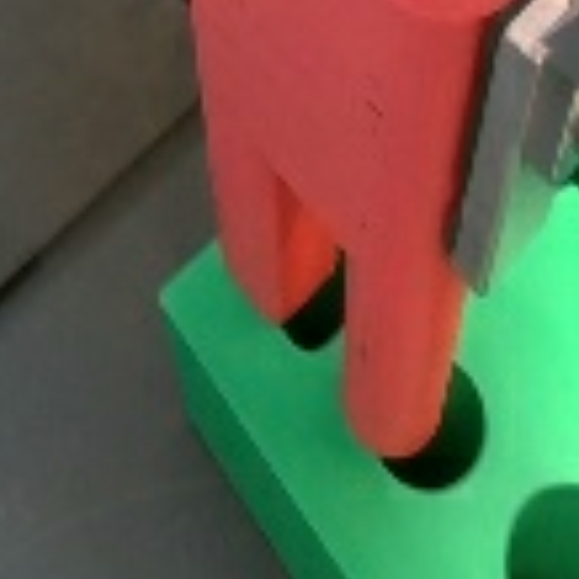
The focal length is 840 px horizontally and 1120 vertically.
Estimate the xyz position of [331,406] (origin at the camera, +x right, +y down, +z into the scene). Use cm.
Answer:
(1.0, 2.0, 19.4)

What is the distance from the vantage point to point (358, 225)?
5.64 inches

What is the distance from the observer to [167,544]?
233 millimetres

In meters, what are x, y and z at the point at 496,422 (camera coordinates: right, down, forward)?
(0.047, 0.023, 0.191)

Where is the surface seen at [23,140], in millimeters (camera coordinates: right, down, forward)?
(-85, -36, 266)

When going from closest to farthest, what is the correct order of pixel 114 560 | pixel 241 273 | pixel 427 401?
pixel 427 401
pixel 241 273
pixel 114 560

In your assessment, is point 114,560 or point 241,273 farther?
point 114,560

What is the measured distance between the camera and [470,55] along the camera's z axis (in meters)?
0.111

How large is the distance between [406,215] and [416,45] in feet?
0.089

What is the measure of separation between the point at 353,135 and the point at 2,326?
17.1cm

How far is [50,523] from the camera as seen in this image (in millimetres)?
238

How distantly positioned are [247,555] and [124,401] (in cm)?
5.3

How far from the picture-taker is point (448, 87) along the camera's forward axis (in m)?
0.115

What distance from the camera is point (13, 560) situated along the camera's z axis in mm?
234

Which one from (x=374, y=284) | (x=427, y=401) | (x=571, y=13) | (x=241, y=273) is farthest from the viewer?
(x=241, y=273)

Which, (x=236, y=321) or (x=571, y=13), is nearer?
(x=571, y=13)

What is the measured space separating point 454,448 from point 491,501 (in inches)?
1.49

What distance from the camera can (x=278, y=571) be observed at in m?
0.229

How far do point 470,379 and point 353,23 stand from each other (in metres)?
0.095

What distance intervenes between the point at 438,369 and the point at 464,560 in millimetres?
35

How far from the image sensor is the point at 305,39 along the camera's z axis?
0.131 meters

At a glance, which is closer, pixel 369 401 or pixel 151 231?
pixel 369 401

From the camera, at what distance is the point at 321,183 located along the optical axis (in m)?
0.148
